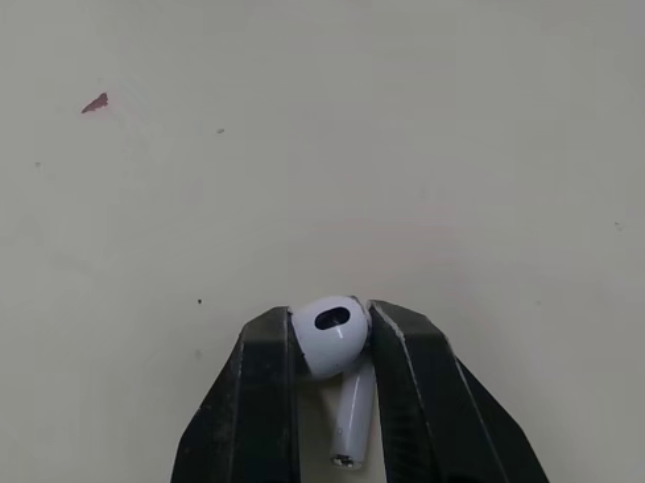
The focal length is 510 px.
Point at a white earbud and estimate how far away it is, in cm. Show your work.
Pixel: (333, 326)
Edge pixels: (324, 298), (366, 445)
Apparent size = √((366 − 324)² + (445 − 298)²) = 153 px
True size ≈ 2.8 cm
Depth = focal length × true size ÷ apparent size = 510 × 2.8 ÷ 153 = 9.3 cm
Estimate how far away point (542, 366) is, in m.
0.104
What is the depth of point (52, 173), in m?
0.116
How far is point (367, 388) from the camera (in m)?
0.094
